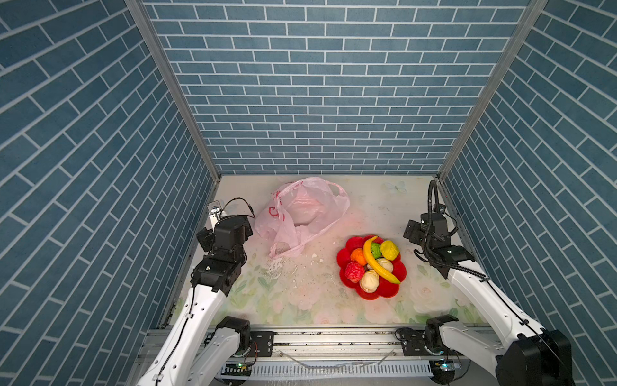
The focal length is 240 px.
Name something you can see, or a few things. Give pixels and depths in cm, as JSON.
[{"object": "red fake strawberry", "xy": [354, 271], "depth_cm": 83.3}]
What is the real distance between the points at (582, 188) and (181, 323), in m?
0.971
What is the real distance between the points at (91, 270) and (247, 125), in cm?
71.6
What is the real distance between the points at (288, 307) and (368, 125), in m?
0.797
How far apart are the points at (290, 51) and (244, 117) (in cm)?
33.7
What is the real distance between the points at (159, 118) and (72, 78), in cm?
30.5
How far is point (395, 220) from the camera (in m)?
1.065
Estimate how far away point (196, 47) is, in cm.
80.8
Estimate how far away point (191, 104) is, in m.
0.965
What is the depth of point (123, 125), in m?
0.675
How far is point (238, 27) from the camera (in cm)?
76.4
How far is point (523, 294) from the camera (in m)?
0.778
